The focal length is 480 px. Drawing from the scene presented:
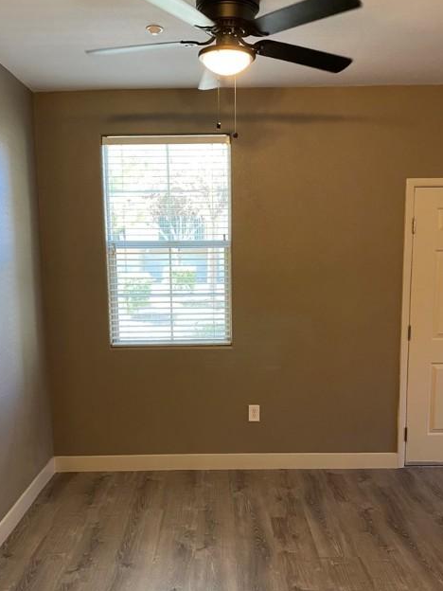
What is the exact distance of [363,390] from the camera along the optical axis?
11.2ft

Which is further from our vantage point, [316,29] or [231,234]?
[231,234]

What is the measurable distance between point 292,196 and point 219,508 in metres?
2.09

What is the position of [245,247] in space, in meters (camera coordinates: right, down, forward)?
(0.17, -0.33, 3.32)

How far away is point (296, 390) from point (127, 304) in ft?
4.47

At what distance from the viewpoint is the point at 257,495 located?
3.02 metres

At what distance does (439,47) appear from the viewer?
2.63 meters

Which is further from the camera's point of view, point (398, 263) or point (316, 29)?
point (398, 263)

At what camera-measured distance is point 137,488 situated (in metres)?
3.14

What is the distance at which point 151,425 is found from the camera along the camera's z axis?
11.2 ft

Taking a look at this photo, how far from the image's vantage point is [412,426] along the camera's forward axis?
3425 millimetres

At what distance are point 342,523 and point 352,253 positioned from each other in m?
1.74

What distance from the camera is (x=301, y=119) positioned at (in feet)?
10.7

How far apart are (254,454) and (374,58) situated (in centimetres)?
265

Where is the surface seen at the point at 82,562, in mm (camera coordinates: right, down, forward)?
(-709, 1362, 2363)

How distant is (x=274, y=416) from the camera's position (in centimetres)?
341

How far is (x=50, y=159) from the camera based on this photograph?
329 cm

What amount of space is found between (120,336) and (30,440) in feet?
2.96

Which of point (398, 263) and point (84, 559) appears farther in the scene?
point (398, 263)

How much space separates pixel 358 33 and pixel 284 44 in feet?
2.39

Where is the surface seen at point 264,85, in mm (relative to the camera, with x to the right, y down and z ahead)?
(282, -1369, 3208)
